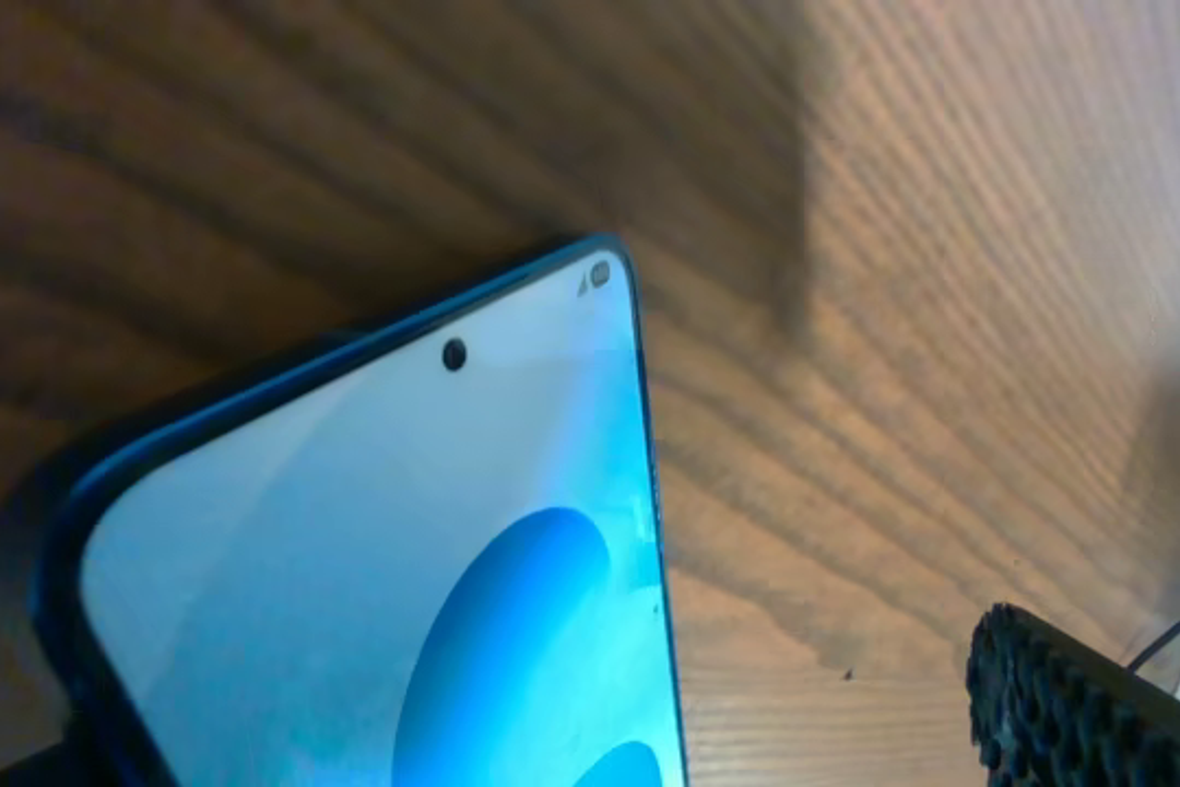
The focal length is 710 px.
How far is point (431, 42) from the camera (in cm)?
8.3
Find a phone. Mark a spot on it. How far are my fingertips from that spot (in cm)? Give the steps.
Where the fingertips would meet: pixel (663, 645), depth ≈ 9.5 cm
Phone: pixel (350, 600), depth ≈ 7.5 cm
Ahead = object depth - fingertip depth = 7.5 - 9.5 = -2.0 cm
Right of the fingertips ≈ -3.3 cm
Down from the fingertips ≈ -1.2 cm
Distance = √(ahead² + right² + down²) = √((-2.0)² + (-3.3)² + (-1.2)²) = 4.0 cm
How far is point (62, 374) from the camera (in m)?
0.070
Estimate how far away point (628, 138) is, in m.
0.103
